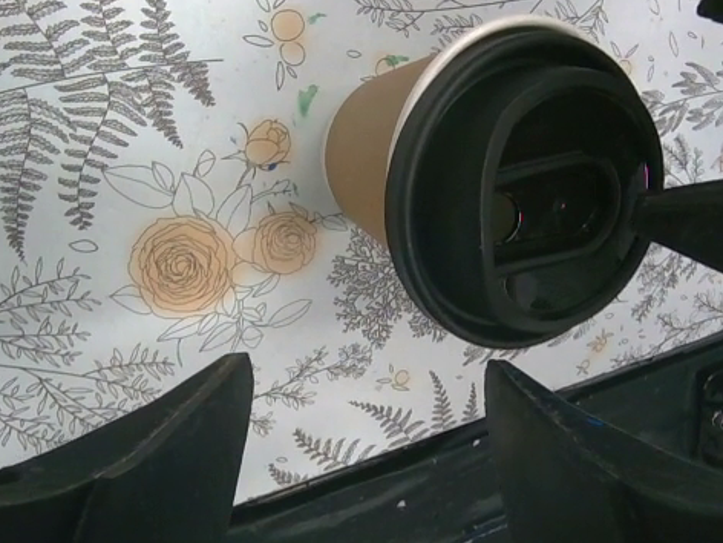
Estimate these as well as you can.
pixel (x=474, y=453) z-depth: 0.324m
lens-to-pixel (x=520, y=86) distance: 0.147m
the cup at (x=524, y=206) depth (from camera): 0.158m
